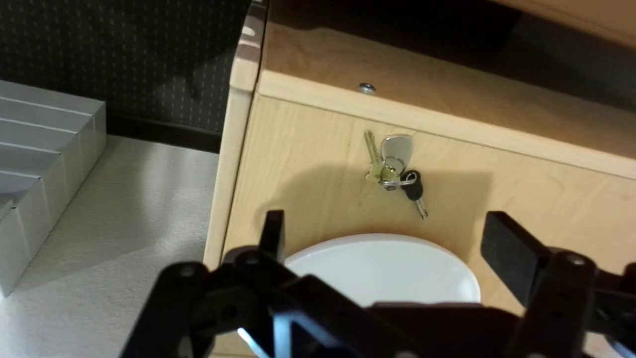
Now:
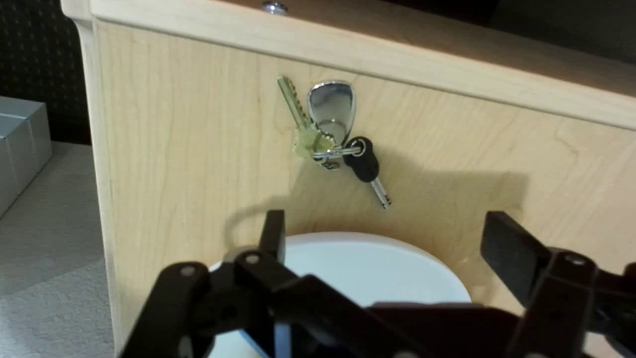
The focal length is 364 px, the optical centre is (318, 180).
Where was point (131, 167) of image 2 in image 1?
[255, 183]
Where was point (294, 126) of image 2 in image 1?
[369, 161]
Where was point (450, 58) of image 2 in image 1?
[479, 123]
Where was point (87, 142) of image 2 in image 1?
[135, 136]
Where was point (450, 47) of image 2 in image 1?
[479, 112]
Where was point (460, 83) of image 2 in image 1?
[485, 139]
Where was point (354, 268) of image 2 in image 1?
[395, 260]
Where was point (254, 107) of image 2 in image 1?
[345, 149]
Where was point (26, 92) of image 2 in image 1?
[80, 88]
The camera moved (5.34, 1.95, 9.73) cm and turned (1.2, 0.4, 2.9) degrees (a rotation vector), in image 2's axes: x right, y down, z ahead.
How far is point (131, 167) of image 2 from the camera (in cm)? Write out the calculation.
Match in image 1: (255, 183)
Lens distortion: small
With the camera's turn undone = (255, 183) rotated by (-1.2, -0.4, -2.9) degrees = (253, 194)
Disparity in x = 253 - 131 = 122 px
Pixels from centre = 253 - 318 = -65 px
Depth = (focal length * move right - pixels from centre * move ahead) / disparity = (364 * 5.34 - (-65) * 9.73) / 122 = (1943.76 - (-632.45)) / 122 = 2576.21 / 122 = 21.1 cm
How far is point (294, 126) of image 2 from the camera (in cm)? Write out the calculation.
Match in image 1: (369, 161)
Lens distortion: small
With the camera's turn undone = (369, 161) rotated by (-1.2, -0.4, -2.9) degrees = (366, 166)
Disparity in x = 366 - 294 = 72 px
Pixels from centre = 366 - 318 = 48 px
Depth = (focal length * move right - pixels from centre * move ahead) / disparity = (364 * 5.34 - 48 * 9.73) / 72 = (1943.76 - 467.04) / 72 = 1476.72 / 72 = 20.5 cm
